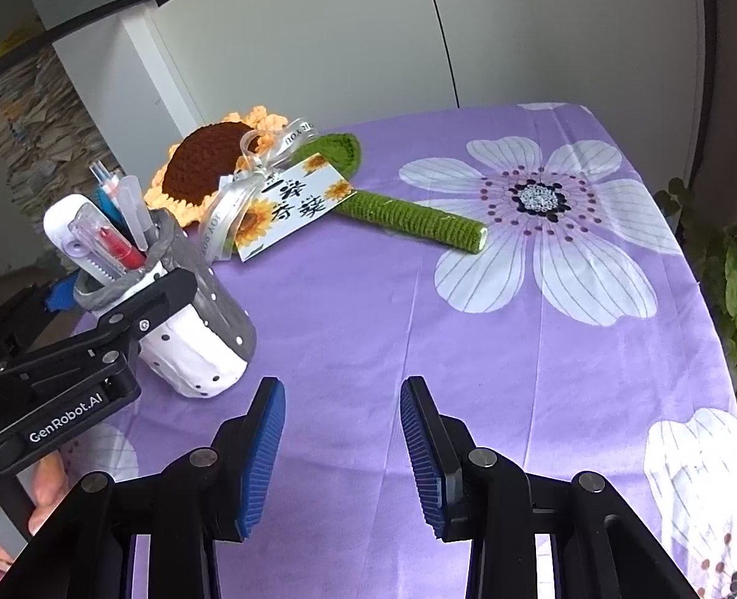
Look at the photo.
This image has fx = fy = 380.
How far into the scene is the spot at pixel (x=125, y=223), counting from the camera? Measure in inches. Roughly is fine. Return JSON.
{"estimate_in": 6}
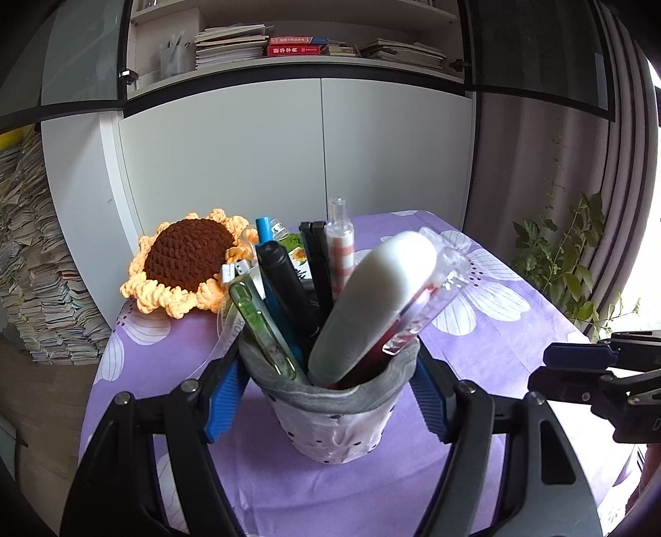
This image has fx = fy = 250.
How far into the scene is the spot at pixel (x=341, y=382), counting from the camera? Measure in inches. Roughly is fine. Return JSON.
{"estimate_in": 4}
